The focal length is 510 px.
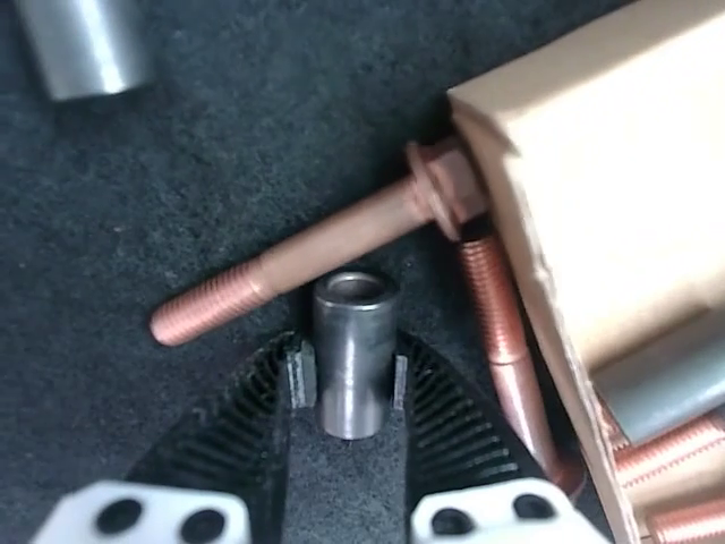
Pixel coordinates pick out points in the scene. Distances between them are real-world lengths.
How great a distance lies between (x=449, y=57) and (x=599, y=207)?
1.87 inches

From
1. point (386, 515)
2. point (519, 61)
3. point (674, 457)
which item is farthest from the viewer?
point (386, 515)

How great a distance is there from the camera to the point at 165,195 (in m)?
0.116

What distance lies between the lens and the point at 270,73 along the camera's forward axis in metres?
0.108

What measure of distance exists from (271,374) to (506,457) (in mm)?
49

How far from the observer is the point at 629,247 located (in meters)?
0.121

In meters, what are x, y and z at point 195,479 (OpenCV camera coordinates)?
(-0.025, 0.034, 0.081)

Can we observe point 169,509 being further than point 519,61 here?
No

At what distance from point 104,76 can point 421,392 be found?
8.8cm

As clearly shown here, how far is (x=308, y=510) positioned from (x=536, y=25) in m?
0.142

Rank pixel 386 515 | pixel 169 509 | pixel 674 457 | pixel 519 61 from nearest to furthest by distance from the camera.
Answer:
pixel 169 509
pixel 519 61
pixel 674 457
pixel 386 515

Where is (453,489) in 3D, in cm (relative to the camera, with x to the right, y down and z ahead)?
(1.5, 3.6, 8.3)

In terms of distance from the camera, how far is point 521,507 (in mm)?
78

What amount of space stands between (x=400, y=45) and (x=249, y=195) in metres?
0.046

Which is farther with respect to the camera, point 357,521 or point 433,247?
point 357,521

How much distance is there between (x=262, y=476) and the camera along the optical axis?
3.33 inches

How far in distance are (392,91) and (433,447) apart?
72mm

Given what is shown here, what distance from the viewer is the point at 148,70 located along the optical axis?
0.347 ft

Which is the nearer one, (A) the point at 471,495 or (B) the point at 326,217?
(A) the point at 471,495

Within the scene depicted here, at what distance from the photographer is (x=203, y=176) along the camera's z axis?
115 millimetres

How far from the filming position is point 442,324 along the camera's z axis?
13.3 centimetres

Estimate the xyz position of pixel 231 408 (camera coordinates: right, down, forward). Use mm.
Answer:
(-24, 27, 96)

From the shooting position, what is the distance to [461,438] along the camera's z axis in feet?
0.301
